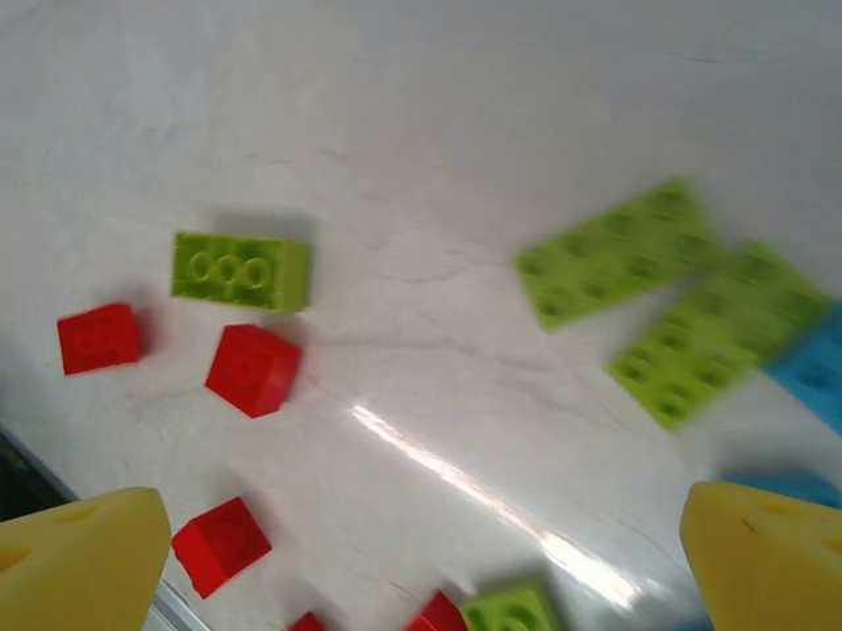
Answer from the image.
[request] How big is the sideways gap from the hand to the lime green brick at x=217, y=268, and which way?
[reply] Left 9.2 centimeters
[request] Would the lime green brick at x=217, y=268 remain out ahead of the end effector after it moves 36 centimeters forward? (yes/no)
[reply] No
